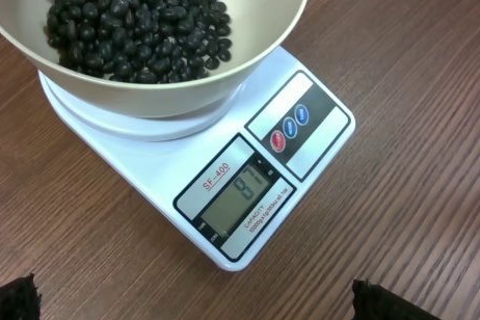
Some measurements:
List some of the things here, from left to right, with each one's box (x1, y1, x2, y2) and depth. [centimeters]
- white digital kitchen scale: [41, 48, 355, 271]; 22.2 cm
- black bean: [82, 2, 100, 22]; 20.2 cm
- black bean: [84, 53, 104, 70]; 19.6 cm
- black bean: [99, 41, 114, 62]; 19.8 cm
- black bean: [111, 27, 127, 48]; 19.9 cm
- black bean: [115, 62, 132, 78]; 19.8 cm
- black bean: [124, 39, 138, 56]; 20.0 cm
- black bean: [136, 45, 153, 61]; 20.1 cm
- black bean: [137, 71, 158, 84]; 19.9 cm
- black bean: [205, 56, 220, 71]; 21.9 cm
- black bean: [218, 48, 232, 62]; 22.0 cm
- black bean: [218, 38, 233, 50]; 22.4 cm

